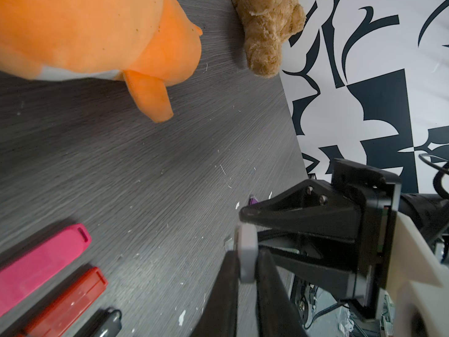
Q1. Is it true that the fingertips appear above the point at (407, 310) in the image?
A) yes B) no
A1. A

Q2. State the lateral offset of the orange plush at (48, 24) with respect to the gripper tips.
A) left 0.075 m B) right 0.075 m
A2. A

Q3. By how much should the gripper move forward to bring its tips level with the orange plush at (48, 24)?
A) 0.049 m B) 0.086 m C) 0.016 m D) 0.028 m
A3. D

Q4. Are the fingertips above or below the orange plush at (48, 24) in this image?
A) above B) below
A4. B

